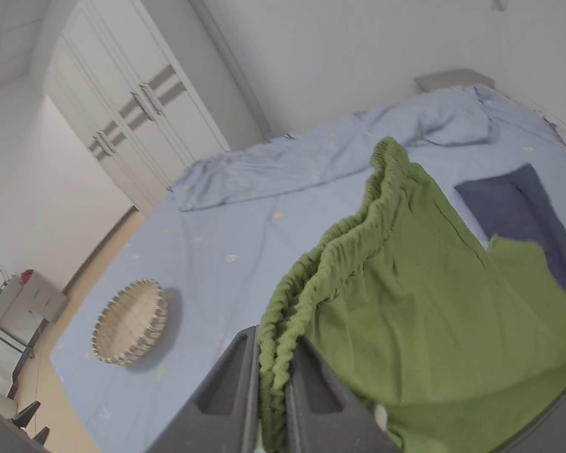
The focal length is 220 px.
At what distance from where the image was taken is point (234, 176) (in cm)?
92.2

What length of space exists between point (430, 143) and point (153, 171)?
193.7 centimetres

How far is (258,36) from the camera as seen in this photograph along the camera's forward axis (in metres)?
1.17

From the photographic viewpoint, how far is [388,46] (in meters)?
1.04

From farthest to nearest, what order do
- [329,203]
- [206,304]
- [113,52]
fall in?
[113,52], [329,203], [206,304]

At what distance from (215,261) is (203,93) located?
107.0 centimetres

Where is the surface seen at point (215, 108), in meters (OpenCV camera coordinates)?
(-0.415, -0.736, 1.222)

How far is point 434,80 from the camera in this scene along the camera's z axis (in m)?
0.96

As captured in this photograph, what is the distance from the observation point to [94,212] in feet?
8.96

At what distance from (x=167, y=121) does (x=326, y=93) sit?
3.682ft

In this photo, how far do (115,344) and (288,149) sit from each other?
935 millimetres

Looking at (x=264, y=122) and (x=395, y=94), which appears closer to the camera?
(x=395, y=94)

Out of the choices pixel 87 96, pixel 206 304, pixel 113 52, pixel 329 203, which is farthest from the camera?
pixel 87 96

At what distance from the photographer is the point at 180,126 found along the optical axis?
128.0 centimetres

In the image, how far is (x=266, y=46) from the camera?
3.996ft

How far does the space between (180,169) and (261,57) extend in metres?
1.04

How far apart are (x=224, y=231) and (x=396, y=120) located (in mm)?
689

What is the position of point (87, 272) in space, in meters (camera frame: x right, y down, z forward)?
(-3.201, 0.797, 2.754)

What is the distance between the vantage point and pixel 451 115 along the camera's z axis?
54.8 centimetres

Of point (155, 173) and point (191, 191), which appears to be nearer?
point (191, 191)

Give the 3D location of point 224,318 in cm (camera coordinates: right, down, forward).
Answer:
(-13.1, 21.3, 47.1)

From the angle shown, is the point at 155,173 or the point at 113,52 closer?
the point at 113,52

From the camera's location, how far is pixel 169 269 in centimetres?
70.6
